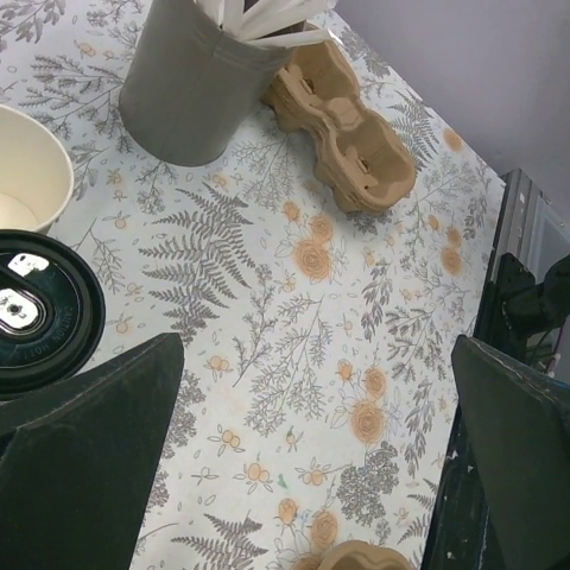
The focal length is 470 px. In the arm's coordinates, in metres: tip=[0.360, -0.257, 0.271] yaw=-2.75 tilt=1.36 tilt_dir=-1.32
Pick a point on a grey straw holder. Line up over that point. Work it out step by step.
Grey straw holder: pixel (195, 82)
Where the gripper would land: (136, 434)
Gap right in the image: about -0.023 m (measured in the arm's xy plane; from this camera angle, the point appears right of the landing spot)
Gap up in the image: about 0.237 m
Image right, in the arm's axes = (cos(yaw), sin(yaw)) = (cos(-2.75), sin(-2.75)) = (-0.924, -0.382)
Image up, in the arm's axes = (-sin(yaw), cos(yaw)) = (0.382, -0.924)
Move = gap right * image right + gap up * image up = -0.023 * (-0.924, -0.382) + 0.237 * (0.382, -0.924) = (0.112, -0.210) m
Target = tip + move = (0.360, -0.257) + (0.112, -0.210) = (0.472, -0.467) m
Distance to move = sqrt(0.112^2 + (-0.210)^2) = 0.238 m
Lined up to begin with (within 0.02 m)? 0.238 >= 0.02, so no
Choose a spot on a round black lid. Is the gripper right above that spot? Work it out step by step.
Round black lid: pixel (26, 296)
Where the gripper would land: (136, 434)
Gap right in the image: about -0.087 m
Gap up in the image: about 0.049 m
Image right, in the arm's axes = (cos(yaw), sin(yaw)) = (cos(-2.75), sin(-2.75)) = (-0.924, -0.382)
Image up, in the arm's axes = (-sin(yaw), cos(yaw)) = (0.382, -0.924)
Move = gap right * image right + gap up * image up = -0.087 * (-0.924, -0.382) + 0.049 * (0.382, -0.924) = (0.099, -0.012) m
Target = tip + move = (0.360, -0.257) + (0.099, -0.012) = (0.459, -0.269) m
Distance to move = sqrt(0.099^2 + (-0.012)^2) = 0.100 m
Lined up (within 0.02 m)? 0.100 >= 0.02, so no
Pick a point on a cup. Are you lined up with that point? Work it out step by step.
Cup: pixel (11, 166)
Where the gripper would land: (136, 434)
Gap right in the image: about -0.120 m
Gap up in the image: about 0.155 m
Image right, in the arm's axes = (cos(yaw), sin(yaw)) = (cos(-2.75), sin(-2.75)) = (-0.924, -0.382)
Image up, in the arm's axes = (-sin(yaw), cos(yaw)) = (0.382, -0.924)
Move = gap right * image right + gap up * image up = -0.120 * (-0.924, -0.382) + 0.155 * (0.382, -0.924) = (0.170, -0.097) m
Target = tip + move = (0.360, -0.257) + (0.170, -0.097) = (0.530, -0.354) m
Distance to move = sqrt(0.170^2 + (-0.097)^2) = 0.196 m
Lined up (within 0.02 m)? 0.196 >= 0.02, so no
